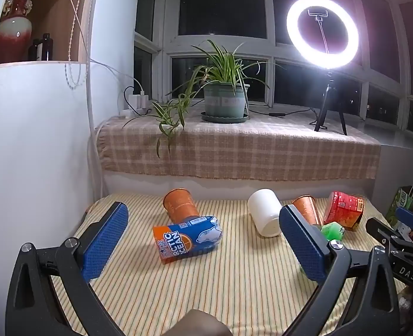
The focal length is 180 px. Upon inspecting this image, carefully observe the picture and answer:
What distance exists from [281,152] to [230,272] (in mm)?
310

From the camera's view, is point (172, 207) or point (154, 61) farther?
point (154, 61)

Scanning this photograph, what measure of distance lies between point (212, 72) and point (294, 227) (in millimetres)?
473

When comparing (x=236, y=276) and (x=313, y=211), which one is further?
(x=313, y=211)

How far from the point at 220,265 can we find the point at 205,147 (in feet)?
0.905

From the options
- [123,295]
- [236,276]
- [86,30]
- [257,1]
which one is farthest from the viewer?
[257,1]

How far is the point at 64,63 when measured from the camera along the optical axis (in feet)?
0.917

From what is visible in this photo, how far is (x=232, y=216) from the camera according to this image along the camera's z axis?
432 millimetres

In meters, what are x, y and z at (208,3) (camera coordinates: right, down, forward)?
(0.021, -1.066, 0.824)

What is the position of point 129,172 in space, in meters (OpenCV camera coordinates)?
(-0.220, 0.015, 0.491)

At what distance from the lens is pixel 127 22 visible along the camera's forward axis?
0.488 meters

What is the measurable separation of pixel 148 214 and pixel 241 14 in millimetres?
1234

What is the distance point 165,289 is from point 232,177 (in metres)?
0.319

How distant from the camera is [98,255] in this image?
2.82 inches

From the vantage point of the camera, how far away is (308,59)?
433 millimetres

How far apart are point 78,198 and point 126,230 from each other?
18.4 cm

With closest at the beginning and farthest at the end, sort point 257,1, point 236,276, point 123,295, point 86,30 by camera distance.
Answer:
point 123,295 → point 236,276 → point 86,30 → point 257,1

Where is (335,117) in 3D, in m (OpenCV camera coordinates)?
(0.979, -0.353, 1.087)

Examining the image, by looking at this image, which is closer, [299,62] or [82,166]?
[82,166]

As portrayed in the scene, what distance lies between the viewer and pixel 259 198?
390 millimetres

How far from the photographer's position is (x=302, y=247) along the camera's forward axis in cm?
7.6

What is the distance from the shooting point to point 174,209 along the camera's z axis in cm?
37.9

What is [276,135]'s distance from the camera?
1.397ft
